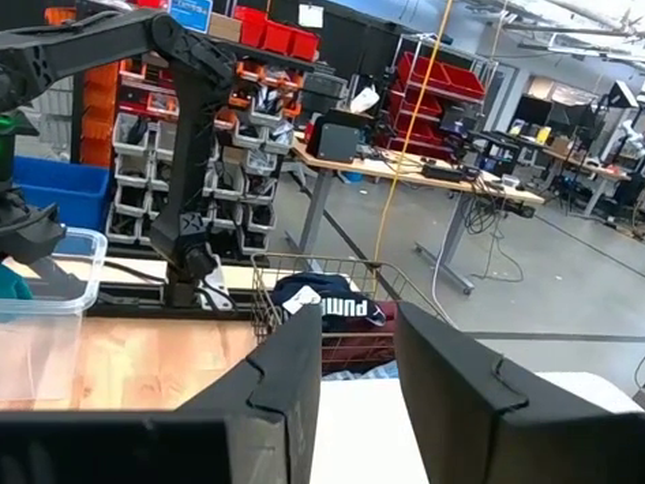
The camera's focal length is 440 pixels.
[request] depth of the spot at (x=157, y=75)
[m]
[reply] 2.15
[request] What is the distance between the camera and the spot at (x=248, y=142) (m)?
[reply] 2.23
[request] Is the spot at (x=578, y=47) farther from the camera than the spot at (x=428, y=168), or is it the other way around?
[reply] spot at (x=578, y=47)
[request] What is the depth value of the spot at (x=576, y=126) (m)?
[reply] 5.21
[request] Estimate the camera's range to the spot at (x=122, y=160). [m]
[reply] 2.18
